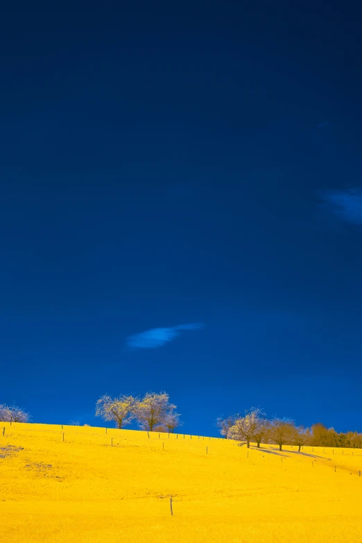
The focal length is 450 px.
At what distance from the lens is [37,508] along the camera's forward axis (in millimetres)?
41781

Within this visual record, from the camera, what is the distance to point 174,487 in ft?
179

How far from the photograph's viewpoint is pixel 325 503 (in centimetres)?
5047

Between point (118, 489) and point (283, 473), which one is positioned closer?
point (118, 489)

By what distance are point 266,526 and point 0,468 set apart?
33.0 meters

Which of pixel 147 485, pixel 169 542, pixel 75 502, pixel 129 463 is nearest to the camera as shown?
pixel 169 542

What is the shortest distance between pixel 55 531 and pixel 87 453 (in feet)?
109

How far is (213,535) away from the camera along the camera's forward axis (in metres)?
33.7

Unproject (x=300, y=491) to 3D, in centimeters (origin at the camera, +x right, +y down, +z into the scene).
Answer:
(1551, 2850, 5897)

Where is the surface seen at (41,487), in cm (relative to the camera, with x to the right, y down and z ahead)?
(-1517, 2360, 4962)

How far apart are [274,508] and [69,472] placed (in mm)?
25549

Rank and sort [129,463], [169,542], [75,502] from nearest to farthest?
[169,542] < [75,502] < [129,463]

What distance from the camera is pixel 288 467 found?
76.2m

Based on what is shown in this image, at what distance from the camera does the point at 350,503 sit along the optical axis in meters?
50.2

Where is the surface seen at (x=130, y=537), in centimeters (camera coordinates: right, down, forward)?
(-364, 1926, 3291)

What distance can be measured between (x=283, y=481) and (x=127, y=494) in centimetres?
2513

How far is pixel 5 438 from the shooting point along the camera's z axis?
2648 inches

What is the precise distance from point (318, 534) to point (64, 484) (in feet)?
97.2

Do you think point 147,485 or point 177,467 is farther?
point 177,467

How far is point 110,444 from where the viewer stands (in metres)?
75.6

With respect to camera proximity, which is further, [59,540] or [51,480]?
[51,480]

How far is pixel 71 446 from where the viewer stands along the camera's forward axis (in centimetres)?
6988

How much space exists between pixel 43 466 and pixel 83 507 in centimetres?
1532
